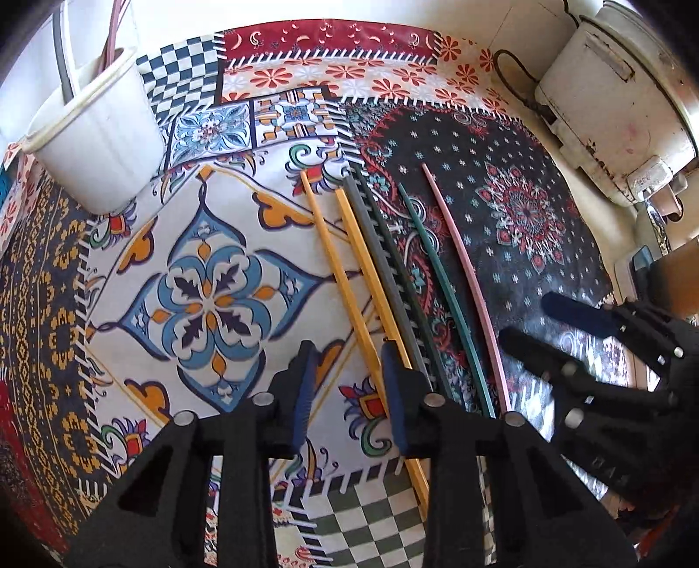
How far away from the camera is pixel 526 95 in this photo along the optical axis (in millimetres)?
268

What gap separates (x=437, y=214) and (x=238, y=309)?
0.13 meters

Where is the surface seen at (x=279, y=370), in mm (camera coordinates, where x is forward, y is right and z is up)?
(122, -34, -43)

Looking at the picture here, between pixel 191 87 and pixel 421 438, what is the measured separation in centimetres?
31.2

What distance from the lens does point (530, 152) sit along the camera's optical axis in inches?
8.78

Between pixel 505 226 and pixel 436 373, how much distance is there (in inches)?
4.86

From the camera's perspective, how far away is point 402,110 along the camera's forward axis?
20.0 cm

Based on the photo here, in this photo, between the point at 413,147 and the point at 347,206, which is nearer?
the point at 347,206

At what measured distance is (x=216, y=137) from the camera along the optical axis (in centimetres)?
15.9

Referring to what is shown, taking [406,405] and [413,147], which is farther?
[413,147]

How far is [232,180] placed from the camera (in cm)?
14.9

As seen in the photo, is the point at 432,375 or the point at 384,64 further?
the point at 384,64

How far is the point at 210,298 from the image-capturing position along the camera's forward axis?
12.6 centimetres

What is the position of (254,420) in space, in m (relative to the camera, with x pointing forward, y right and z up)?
(0.064, -0.026, -0.038)

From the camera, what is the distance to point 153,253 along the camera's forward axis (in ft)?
0.42

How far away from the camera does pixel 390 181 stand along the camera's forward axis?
0.17 meters

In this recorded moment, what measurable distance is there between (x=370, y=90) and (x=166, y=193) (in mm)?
194

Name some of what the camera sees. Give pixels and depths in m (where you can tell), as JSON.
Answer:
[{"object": "patterned cloth", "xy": [210, 244], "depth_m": 0.135}, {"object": "white cup", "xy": [96, 130]}]
